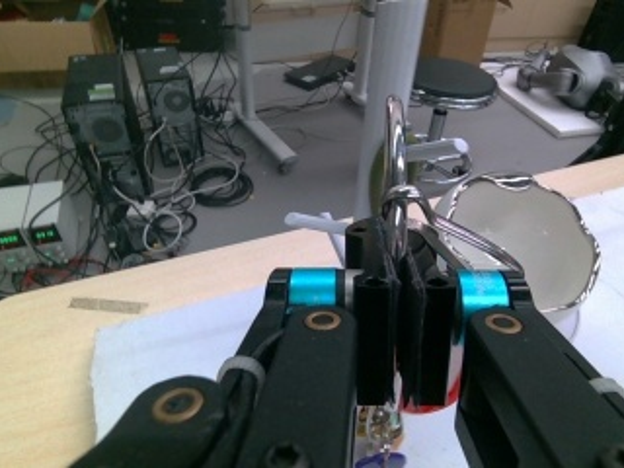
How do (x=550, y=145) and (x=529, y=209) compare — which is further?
(x=550, y=145)

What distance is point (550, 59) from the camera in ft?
7.52

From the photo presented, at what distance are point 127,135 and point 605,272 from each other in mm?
1332

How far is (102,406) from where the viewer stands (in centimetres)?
31.0

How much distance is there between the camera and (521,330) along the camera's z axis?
0.217ft

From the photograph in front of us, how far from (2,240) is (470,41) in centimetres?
210.9

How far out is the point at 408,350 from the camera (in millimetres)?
85

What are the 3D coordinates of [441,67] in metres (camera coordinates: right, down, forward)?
(0.422, -0.542, 1.340)

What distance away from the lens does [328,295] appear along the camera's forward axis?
0.278 ft

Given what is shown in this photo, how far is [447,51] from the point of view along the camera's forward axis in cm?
210.1

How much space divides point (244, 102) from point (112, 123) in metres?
0.59

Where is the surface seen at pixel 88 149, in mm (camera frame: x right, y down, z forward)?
(-678, -259, 1348)

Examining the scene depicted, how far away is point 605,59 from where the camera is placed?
6.613 feet

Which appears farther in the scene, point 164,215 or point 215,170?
point 215,170

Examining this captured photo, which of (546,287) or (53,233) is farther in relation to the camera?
(53,233)

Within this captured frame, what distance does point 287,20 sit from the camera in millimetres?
1718

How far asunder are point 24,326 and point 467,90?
120.5 centimetres
